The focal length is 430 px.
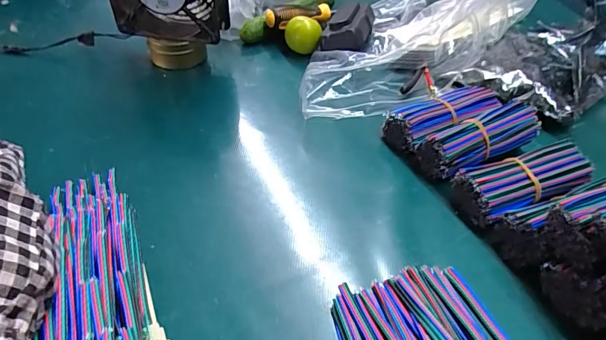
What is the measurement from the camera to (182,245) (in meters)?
0.312

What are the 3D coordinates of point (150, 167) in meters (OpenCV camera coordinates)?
(-0.135, -0.003, 0.373)

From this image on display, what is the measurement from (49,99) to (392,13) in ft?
1.370

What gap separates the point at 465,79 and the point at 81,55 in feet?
1.423

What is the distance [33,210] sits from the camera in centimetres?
22.4

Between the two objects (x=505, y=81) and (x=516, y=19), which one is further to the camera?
(x=516, y=19)

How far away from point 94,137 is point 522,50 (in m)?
0.446

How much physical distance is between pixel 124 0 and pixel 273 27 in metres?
0.167

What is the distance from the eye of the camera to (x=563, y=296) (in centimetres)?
27.5

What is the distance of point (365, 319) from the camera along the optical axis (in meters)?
0.264

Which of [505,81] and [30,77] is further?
[30,77]

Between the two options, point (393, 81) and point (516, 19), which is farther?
point (516, 19)

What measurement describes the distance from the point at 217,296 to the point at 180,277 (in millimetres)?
31

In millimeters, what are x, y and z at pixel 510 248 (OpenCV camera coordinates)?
(145, 55, 305)

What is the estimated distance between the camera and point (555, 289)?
10.95 inches

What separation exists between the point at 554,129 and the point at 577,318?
0.684ft

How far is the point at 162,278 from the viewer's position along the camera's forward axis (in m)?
0.291

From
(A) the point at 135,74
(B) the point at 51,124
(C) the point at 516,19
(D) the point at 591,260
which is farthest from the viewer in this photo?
(C) the point at 516,19

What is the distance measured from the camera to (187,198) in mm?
348

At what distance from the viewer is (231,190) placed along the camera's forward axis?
350 mm

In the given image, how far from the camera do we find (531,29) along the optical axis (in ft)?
1.831

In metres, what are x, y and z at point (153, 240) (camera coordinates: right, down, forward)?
(-0.110, 0.052, 0.312)

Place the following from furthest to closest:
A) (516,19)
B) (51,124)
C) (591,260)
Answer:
(516,19) → (51,124) → (591,260)
